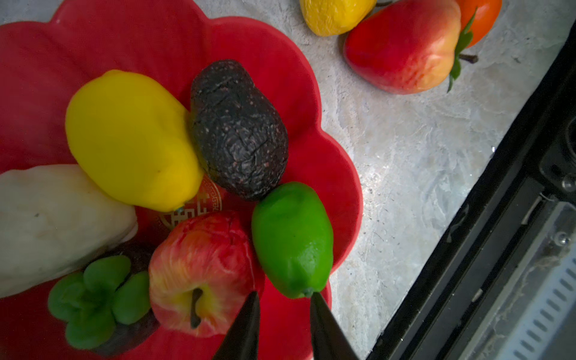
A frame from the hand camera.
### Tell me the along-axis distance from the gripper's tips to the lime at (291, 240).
Approx. 0.8 inches

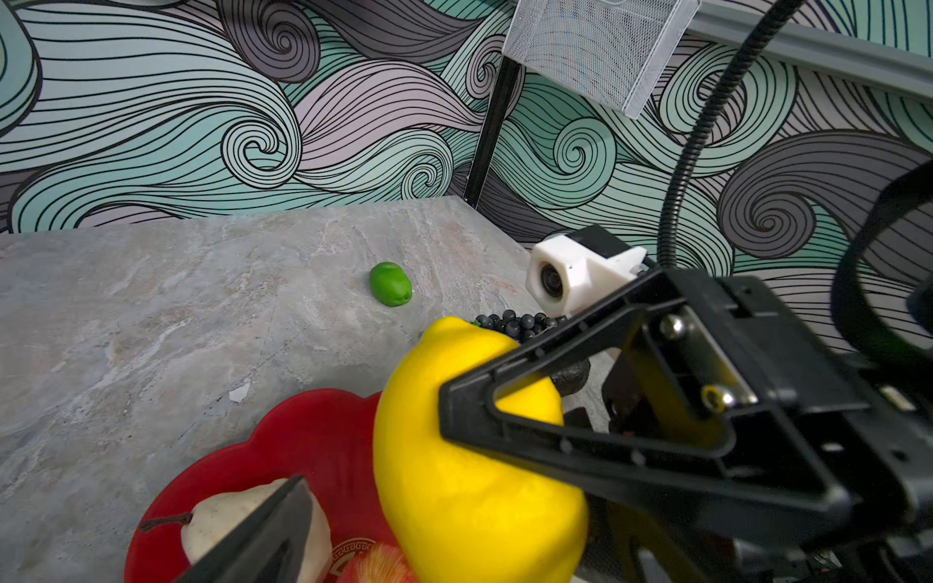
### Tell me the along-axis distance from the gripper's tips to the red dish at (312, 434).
Approx. 5.3 inches

